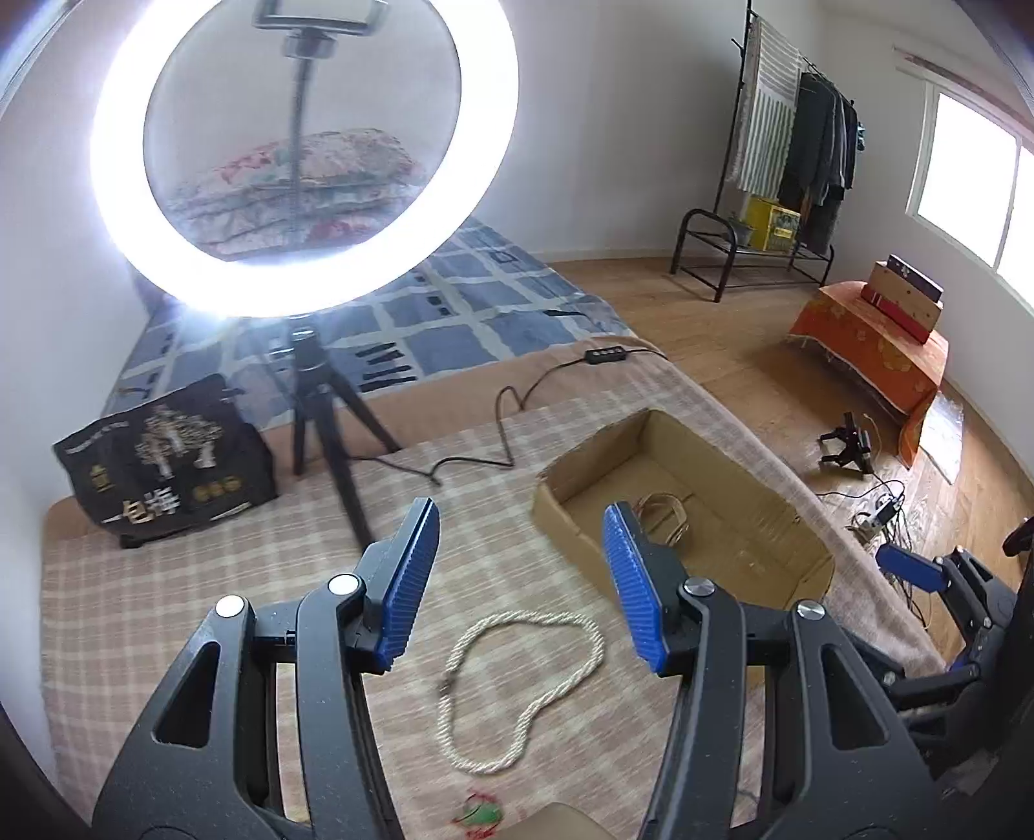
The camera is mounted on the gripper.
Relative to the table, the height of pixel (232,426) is 0.10 m.
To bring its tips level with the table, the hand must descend 0.20 m.
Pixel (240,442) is 0.08 m above the table.
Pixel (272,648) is 0.23 m above the table.
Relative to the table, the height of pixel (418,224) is 0.25 m.
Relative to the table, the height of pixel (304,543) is 0.00 m.
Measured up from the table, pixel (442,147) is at 0.30 m.
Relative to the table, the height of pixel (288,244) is 0.25 m.
